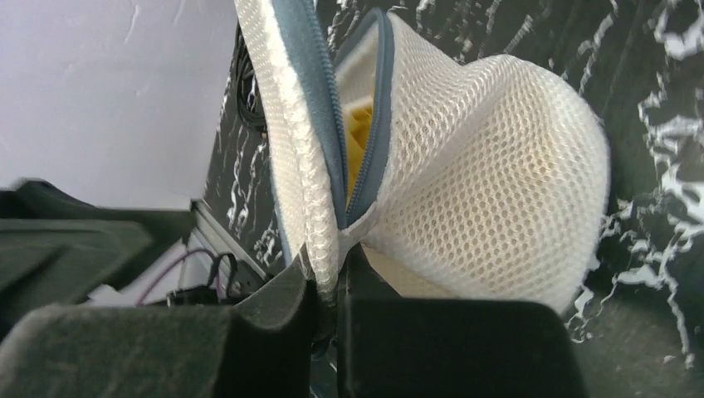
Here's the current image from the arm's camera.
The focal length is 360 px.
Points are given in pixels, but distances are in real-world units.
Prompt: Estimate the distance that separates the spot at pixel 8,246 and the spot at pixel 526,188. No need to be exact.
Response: I'd say 229 mm.

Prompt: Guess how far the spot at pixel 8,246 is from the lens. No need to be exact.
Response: I'd say 159 mm.

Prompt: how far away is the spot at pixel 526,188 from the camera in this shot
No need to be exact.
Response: The spot at pixel 526,188 sits about 152 mm away.

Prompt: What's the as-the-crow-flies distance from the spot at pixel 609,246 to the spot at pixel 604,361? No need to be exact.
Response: That's roughly 67 mm.

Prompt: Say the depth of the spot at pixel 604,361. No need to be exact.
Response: It's about 209 mm away.

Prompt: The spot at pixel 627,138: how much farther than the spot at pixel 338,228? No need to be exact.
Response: Roughly 104 mm farther from the camera.

